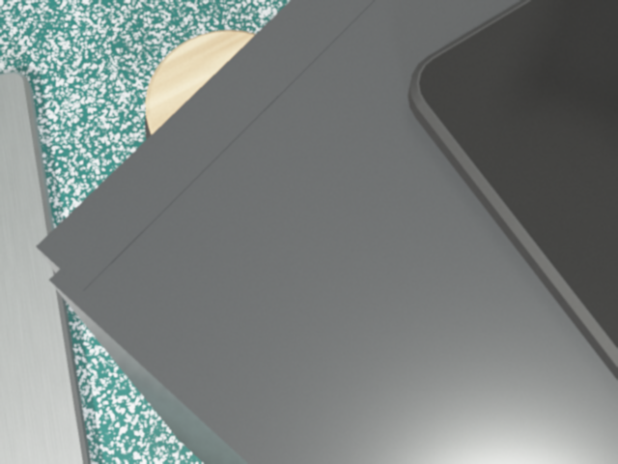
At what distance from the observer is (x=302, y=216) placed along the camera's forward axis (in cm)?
23.5

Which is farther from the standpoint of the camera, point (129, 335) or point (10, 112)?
point (10, 112)

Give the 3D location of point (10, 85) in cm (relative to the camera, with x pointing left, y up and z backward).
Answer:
(15.4, 7.5, -51.6)

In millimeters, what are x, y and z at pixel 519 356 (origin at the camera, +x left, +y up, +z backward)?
(-47, -28, -224)

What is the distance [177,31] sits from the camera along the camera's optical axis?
1.774ft

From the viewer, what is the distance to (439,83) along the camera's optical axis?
0.237 m

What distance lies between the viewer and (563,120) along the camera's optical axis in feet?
0.769

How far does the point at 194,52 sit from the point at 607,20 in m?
0.213

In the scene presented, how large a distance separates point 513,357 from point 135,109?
34.3 cm

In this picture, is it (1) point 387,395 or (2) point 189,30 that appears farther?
(2) point 189,30

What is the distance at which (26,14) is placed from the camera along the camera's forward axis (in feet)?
1.784

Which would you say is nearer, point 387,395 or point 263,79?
point 387,395

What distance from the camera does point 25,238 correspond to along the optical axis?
0.488 m

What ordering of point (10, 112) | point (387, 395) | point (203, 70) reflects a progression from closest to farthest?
point (387, 395)
point (203, 70)
point (10, 112)

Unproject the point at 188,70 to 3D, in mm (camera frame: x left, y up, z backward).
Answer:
(50, 67, -415)

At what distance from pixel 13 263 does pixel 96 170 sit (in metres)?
0.065

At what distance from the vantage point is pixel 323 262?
0.231 m

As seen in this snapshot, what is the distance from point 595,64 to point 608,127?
0.65 inches

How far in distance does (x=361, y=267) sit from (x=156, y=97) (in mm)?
205

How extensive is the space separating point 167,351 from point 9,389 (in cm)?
26.6

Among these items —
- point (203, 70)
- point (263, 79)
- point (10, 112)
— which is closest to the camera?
point (263, 79)

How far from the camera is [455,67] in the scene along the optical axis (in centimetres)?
23.9

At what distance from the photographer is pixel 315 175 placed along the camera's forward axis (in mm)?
238
